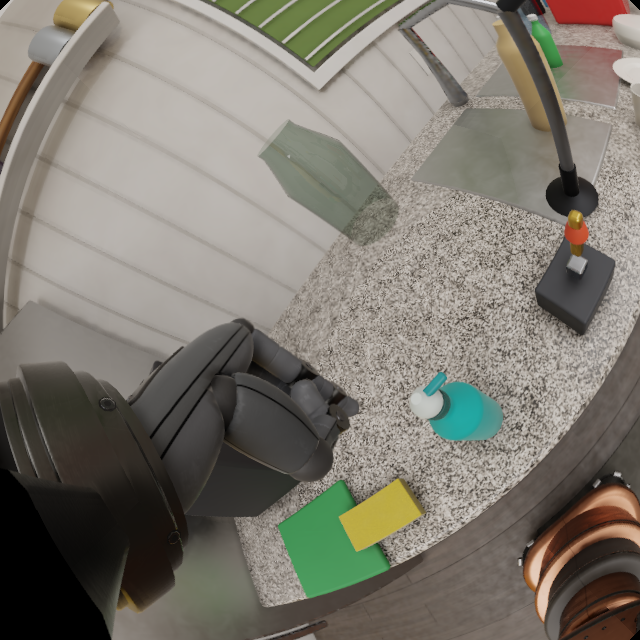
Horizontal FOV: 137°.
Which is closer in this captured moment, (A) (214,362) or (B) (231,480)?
(A) (214,362)

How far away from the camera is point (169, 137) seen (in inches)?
28.81

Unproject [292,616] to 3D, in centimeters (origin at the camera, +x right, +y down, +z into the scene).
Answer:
(-8.3, 89.9, 45.0)

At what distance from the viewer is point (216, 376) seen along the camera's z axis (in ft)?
0.261

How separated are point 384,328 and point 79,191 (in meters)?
1.211

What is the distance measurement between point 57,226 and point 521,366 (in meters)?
1.512

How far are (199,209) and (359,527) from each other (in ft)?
3.690

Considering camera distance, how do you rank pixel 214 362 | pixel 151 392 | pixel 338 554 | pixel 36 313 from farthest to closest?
pixel 36 313
pixel 338 554
pixel 214 362
pixel 151 392

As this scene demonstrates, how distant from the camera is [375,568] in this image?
331 mm

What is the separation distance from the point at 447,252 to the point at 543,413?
1.229 ft

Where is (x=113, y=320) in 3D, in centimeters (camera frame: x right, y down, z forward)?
(-96.1, 0.2, 99.4)

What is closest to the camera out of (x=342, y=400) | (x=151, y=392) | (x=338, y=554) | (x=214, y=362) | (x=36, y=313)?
(x=151, y=392)

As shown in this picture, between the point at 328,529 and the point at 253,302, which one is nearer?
the point at 328,529

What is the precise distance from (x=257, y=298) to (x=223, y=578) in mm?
1139

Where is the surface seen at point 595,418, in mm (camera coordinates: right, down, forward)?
(1171, 419, 650)

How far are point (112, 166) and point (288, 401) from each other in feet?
3.810

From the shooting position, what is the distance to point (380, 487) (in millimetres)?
429

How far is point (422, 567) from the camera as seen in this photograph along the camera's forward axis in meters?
0.895

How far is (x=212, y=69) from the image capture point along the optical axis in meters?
0.637

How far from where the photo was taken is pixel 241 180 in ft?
3.076

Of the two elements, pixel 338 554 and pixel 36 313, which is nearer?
pixel 338 554

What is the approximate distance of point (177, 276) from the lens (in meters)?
1.035

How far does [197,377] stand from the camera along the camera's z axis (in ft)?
0.233
